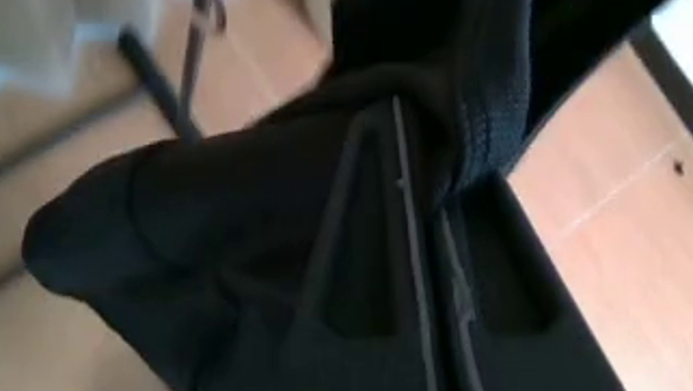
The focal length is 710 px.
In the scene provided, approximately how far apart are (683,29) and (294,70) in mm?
876

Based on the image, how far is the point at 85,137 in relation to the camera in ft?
4.32

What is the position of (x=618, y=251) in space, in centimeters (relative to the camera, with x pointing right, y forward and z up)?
(59.7, 155.1, -12.2)

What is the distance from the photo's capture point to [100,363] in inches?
48.57

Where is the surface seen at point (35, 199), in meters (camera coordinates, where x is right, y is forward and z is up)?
(-0.553, 1.267, -0.006)

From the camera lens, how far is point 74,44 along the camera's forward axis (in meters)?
1.30

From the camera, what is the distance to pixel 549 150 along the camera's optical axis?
1575 mm

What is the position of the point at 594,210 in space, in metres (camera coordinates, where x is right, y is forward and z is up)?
(0.550, 1.563, -0.032)

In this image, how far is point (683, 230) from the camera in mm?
1608

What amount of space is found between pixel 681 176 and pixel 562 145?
312 mm

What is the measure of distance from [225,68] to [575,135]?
0.80 meters

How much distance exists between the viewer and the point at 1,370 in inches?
47.05

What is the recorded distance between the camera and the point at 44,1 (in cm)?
101.2

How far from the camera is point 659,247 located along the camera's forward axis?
157.9 centimetres

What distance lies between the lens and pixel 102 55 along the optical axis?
136.3 cm
